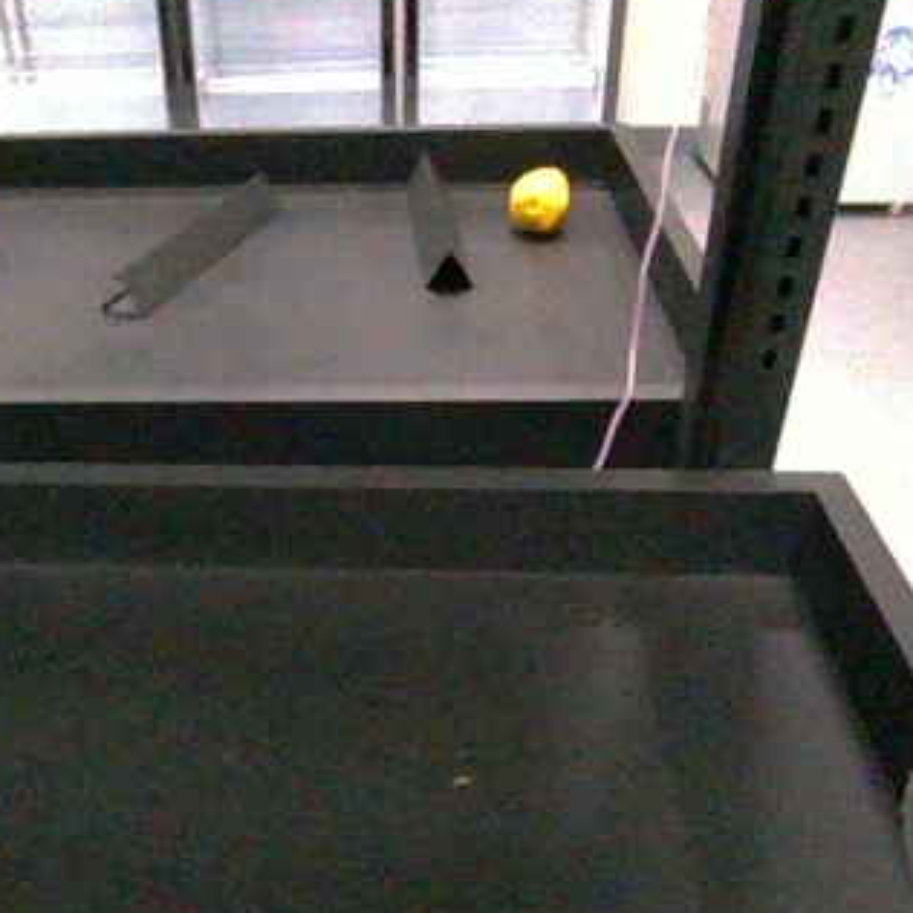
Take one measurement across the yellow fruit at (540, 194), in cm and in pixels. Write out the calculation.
Actual span ≈ 8.7 cm
Opposite edges: (540, 166), (540, 238)
Span in pixels = 238 - 166 = 72 px
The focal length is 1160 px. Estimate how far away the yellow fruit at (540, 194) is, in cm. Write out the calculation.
Depth = focal length * actual span / span in pixels = 1160 * 8.7 / 72 = 140.2 cm
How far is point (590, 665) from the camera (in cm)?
72.3
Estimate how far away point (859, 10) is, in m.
0.62
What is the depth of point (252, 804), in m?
0.63
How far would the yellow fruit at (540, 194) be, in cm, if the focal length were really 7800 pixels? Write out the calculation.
Depth = focal length * actual span / span in pixels = 7800 * 8.7 / 72 = 942.5 cm
